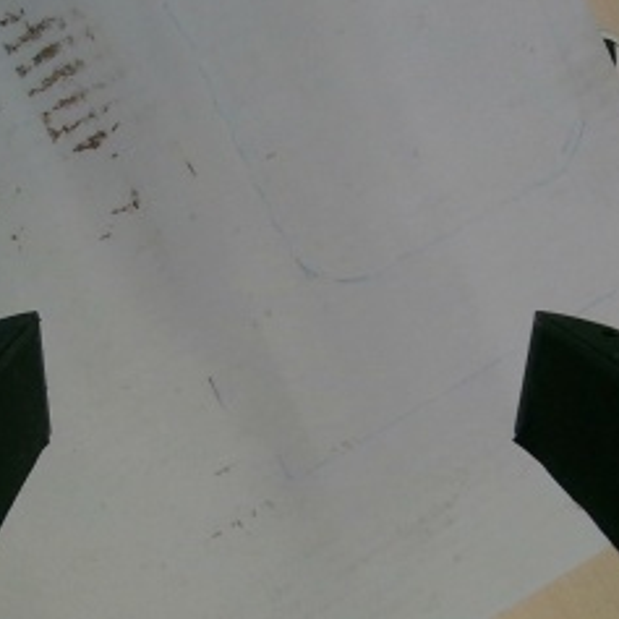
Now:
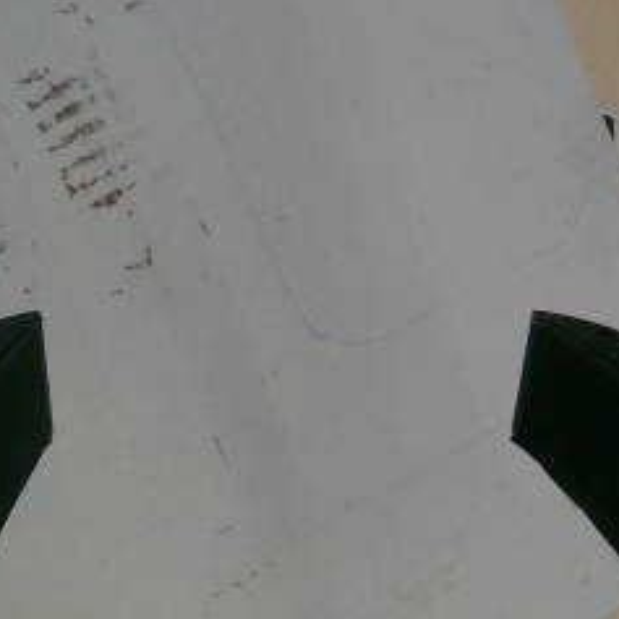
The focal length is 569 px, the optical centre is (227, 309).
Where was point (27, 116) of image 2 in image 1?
[5, 59]
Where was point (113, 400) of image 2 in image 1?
[106, 345]
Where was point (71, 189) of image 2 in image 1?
[54, 133]
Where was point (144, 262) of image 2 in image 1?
[131, 205]
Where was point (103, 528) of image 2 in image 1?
[101, 472]
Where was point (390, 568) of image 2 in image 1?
[390, 505]
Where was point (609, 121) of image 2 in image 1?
[611, 45]
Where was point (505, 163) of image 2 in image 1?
[500, 91]
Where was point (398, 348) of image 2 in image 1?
[392, 285]
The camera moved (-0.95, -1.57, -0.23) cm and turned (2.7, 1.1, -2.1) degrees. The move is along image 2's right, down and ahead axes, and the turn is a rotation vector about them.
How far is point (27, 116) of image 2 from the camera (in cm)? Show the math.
In image 1: (5, 59)
Lens distortion: small
Corrected for the turn = (5, 59) rotated by (-2.7, -1.1, 2.1) degrees = (6, 81)
Shift in y = 81 - 116 = -35 px
Pixels from centre = 81 - 309 = -228 px
Depth = (focal length * move down - pixels from centre * move ahead) / shift = (569 * (-1.57) - (-228) * (-0.23)) / (-35) = (-893.33 - 52.44) / (-35) = -945.77 / (-35) = 27.0 cm
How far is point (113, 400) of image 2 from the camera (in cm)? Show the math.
In image 1: (106, 345)
Lens distortion: small
Corrected for the turn = (106, 345) rotated by (-2.7, -1.1, 2.1) degrees = (92, 368)
Shift in y = 368 - 400 = -32 px
Pixels from centre = 368 - 309 = 59 px
Depth = (focal length * move down - pixels from centre * move ahead) / shift = (569 * (-1.57) - 59 * (-0.23)) / (-32) = (-893.33 - (-13.57)) / (-32) = -879.76 / (-32) = 27.5 cm
